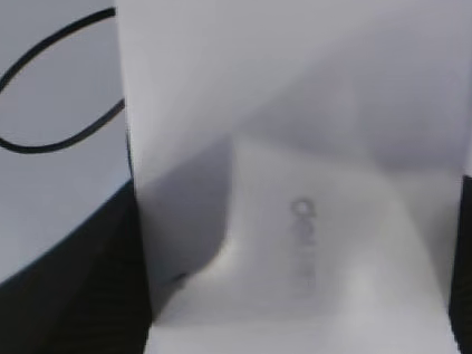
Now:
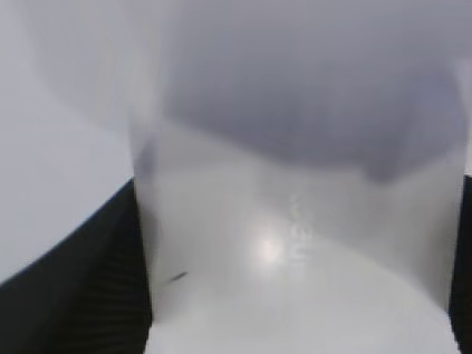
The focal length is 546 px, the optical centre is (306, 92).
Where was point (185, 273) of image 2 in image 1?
moved
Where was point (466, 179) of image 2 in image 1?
on the gripper
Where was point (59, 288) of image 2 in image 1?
on the gripper
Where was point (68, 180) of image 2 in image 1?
out of view
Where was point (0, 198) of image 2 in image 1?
out of view
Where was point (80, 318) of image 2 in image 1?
on the gripper
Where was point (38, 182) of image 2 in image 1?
out of view
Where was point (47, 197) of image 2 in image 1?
out of view
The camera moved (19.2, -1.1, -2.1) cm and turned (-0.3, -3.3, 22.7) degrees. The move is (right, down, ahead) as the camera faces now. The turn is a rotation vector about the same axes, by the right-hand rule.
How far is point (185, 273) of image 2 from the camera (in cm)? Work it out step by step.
Match in image 1: it moved, so can't triangulate
Estimated depth ≈ 10.8 cm
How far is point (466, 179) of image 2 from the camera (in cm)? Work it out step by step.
Match in image 1: it moves with the camera, so can't triangulate
Estimated depth ≈ 11.2 cm
